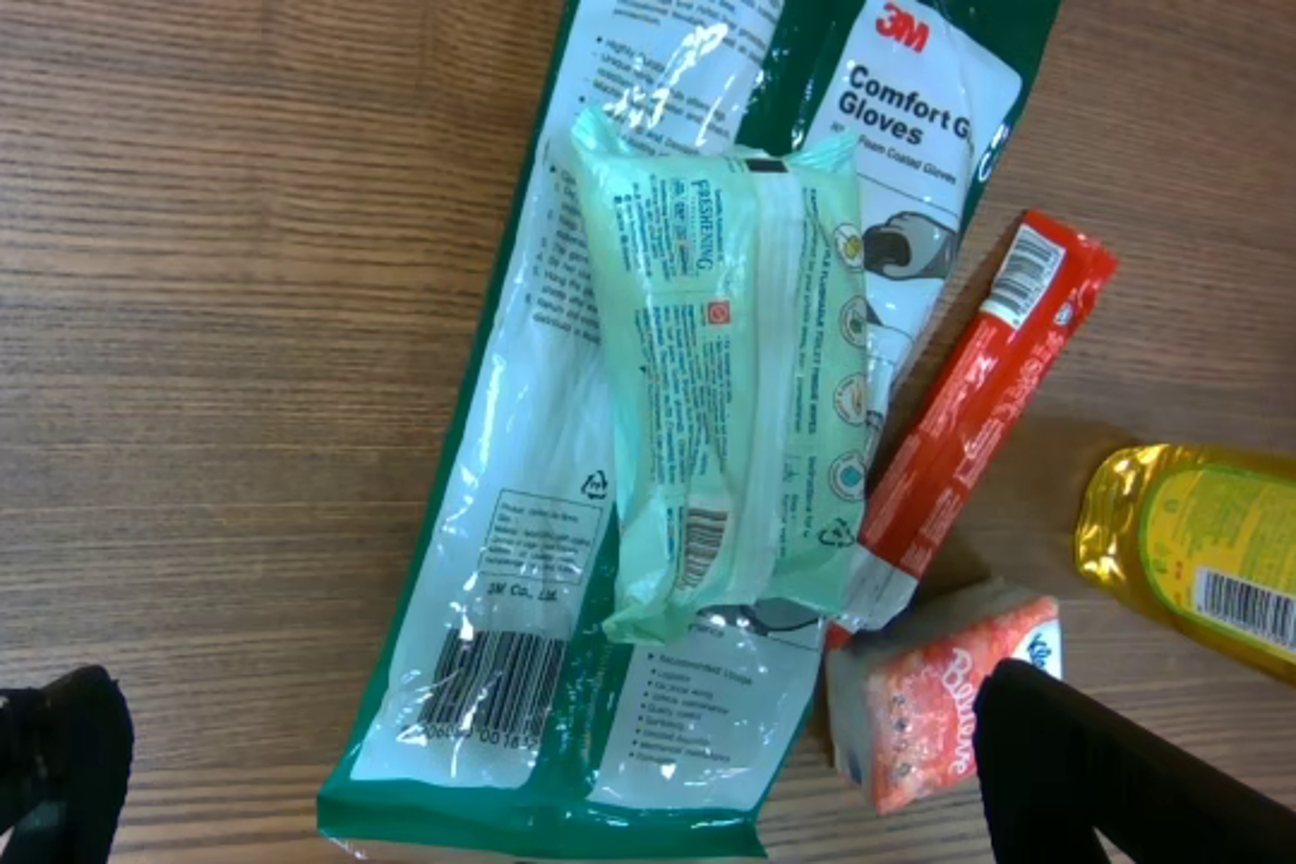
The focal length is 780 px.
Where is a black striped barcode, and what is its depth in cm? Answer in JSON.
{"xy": [498, 668], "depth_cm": 20.7}
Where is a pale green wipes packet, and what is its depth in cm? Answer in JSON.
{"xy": [721, 231], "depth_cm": 17.9}
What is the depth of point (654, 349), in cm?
17.9
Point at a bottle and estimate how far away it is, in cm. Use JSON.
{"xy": [1206, 531], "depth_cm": 23.0}
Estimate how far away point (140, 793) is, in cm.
20.2
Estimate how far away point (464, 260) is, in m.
0.202
